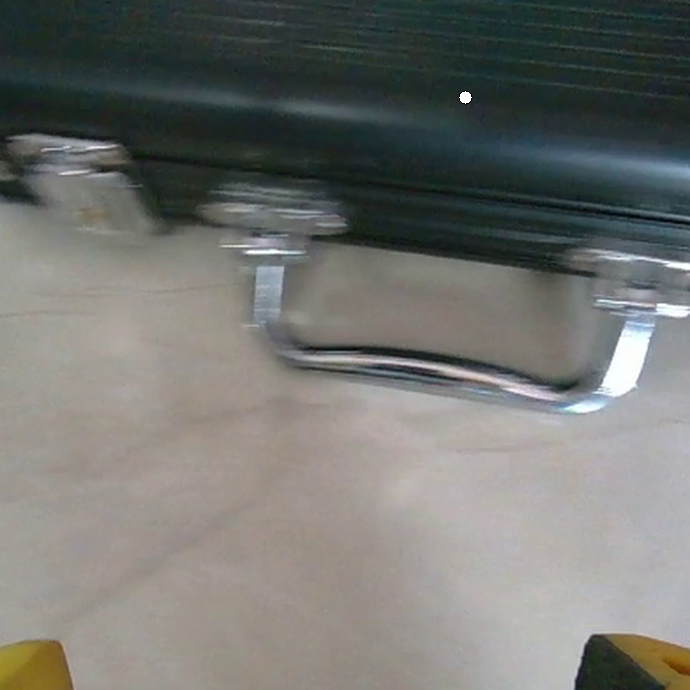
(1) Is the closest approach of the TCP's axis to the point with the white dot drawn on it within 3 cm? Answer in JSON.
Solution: {"value": false}
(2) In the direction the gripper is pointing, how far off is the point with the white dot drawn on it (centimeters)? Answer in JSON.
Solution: {"value_cm": 9.4}
